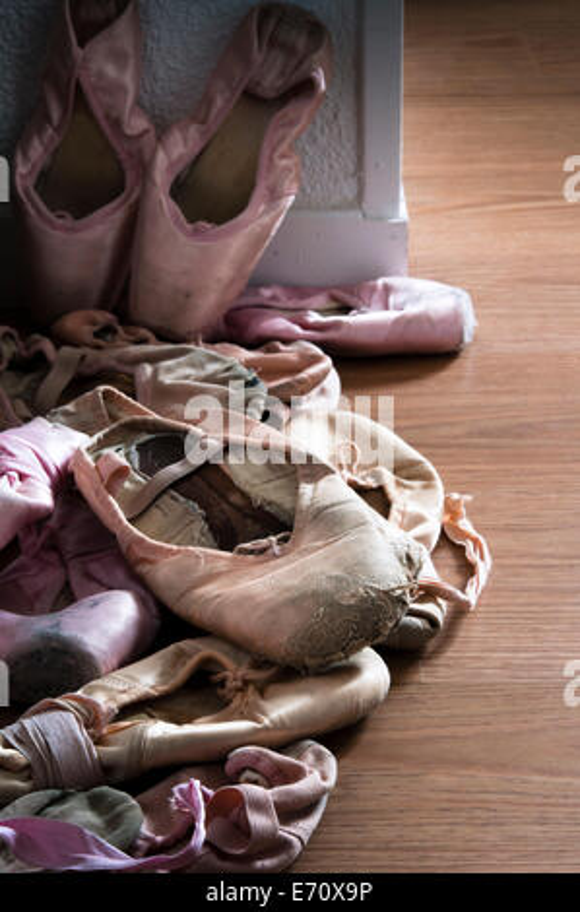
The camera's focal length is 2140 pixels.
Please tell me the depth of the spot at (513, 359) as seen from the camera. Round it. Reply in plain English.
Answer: 1.4 meters or so.
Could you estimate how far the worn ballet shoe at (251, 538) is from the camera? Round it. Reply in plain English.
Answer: Maybe 1.2 meters.
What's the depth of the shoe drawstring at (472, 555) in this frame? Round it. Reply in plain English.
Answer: 1.3 meters from the camera.
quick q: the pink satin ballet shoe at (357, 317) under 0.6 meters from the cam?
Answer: No.
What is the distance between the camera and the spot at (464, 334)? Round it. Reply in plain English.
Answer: Roughly 1.5 meters.
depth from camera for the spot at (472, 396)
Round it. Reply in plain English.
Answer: Looks like 1.4 meters.
